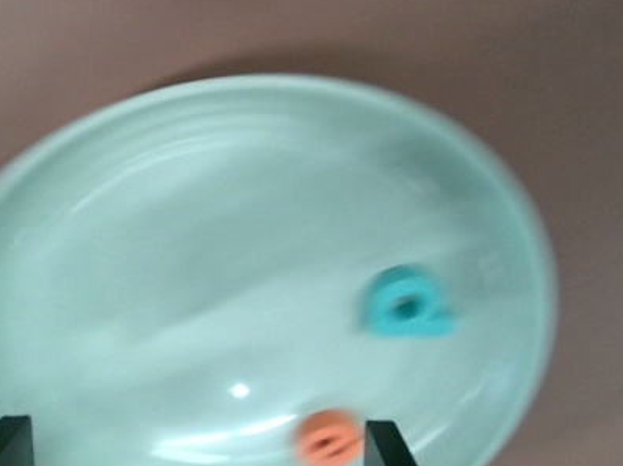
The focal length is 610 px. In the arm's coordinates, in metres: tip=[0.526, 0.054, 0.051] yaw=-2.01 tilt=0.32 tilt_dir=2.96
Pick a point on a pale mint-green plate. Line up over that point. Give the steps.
Pale mint-green plate: pixel (151, 288)
Going straight down, the gripper lands at: (197, 331)
Error right in the picture ≈ -0.014 m
Error up in the picture ≈ 0.019 m
Picture right, in the arm's axes = (cos(yaw), sin(yaw)) = (cos(-2.01), sin(-2.01)) = (-0.425, -0.905)
Picture up, in the arm's axes = (-sin(yaw), cos(yaw)) = (0.905, -0.425)
Move = error right × picture right + error up × picture up = -0.014 × (-0.425, -0.905) + 0.019 × (0.905, -0.425) = (0.023, 0.005) m
Target = tip + move = (0.526, 0.054) + (0.023, 0.005) = (0.549, 0.059) m
Length of the move = √(0.023² + 0.005²) = 0.024 m
Lined up already (within 0.02 m)? 0.024 ≥ 0.02, so no
